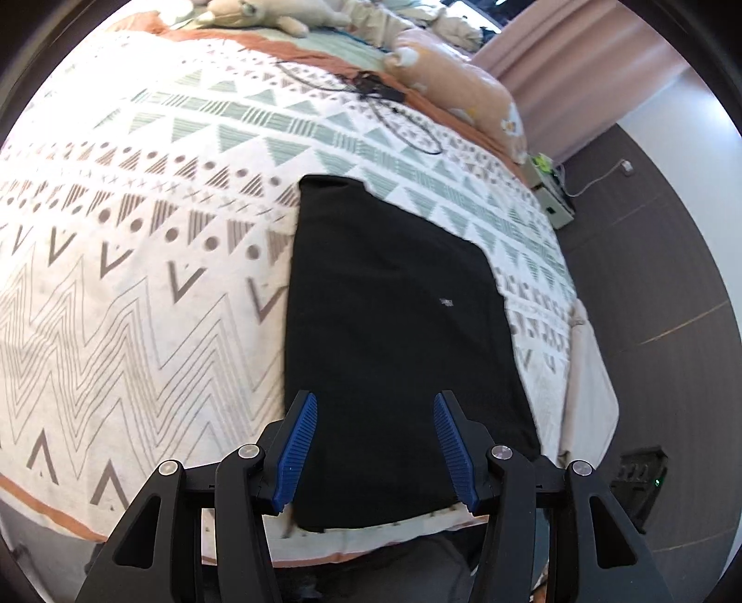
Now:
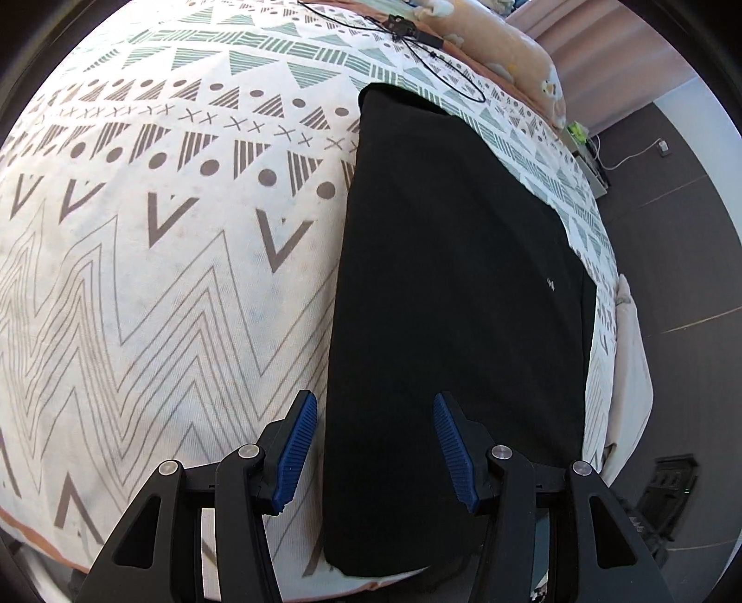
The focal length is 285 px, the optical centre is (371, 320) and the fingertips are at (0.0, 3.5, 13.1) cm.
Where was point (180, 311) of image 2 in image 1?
[199, 349]
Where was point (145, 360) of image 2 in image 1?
[177, 380]
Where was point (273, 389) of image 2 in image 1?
[262, 401]
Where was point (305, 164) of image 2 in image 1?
[280, 240]
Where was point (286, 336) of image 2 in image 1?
[270, 366]
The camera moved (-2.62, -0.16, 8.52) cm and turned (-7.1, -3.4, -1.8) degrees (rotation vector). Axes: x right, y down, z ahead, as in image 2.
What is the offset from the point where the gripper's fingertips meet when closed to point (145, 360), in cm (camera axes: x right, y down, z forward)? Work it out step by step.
Same point in image 1: (177, 380)
Lens distortion: noticeable, but triangulation still works here
With the camera's turn undone = (177, 380) rotated by (7.1, 3.4, 1.8) degrees = (203, 337)
Disparity in x = 203 - 145 = 58 px
Pixels from centre = 203 - 371 = -168 px
Depth = (focal length * move right - pixels from centre * move ahead) / disparity = (285 * (-2.62) - (-168) * 8.52) / 58 = (-746.7 - (-1431.36)) / 58 = 684.66 / 58 = 11.8 cm
Right of the camera ~ -12.3 cm
Down from the camera ~ 2.2 cm
Offset = (right, down, depth) - fingertips = (-12.3, 2.2, 11.8) - (0.0, 3.5, 13.1) = (-12.3, -1.3, -1.3) cm
Is that point where the fingertips would close? no
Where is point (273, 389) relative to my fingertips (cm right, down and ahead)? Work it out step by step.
Same point in image 1: (262, 401)
Lens distortion: too large to triangulate
Depth ~ 15.2 cm
Right of the camera ~ -5.6 cm
Down from the camera ~ 3.9 cm
Offset = (right, down, depth) - fingertips = (-5.6, 3.9, 15.2) - (0.0, 3.5, 13.1) = (-5.6, 0.4, 2.1) cm
Is that point where the fingertips would close? no
